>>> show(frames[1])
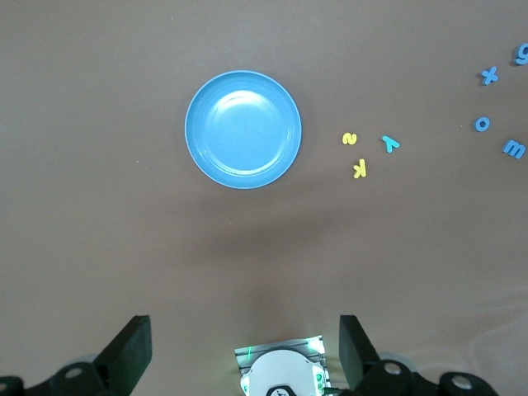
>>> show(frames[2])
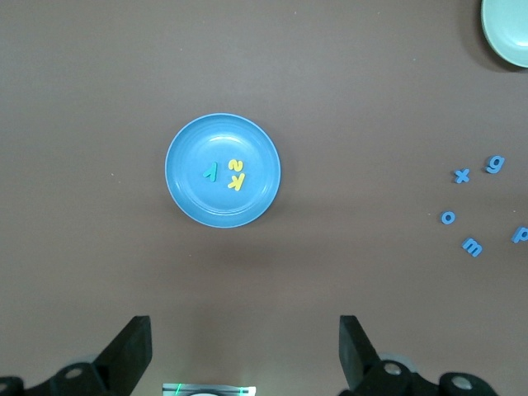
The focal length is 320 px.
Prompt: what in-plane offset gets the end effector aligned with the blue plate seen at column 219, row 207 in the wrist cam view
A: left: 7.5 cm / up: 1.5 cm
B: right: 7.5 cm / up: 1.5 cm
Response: A

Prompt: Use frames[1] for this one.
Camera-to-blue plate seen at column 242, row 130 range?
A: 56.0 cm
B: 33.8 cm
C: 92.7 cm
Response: A

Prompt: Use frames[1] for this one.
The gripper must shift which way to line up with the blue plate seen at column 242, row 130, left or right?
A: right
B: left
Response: B

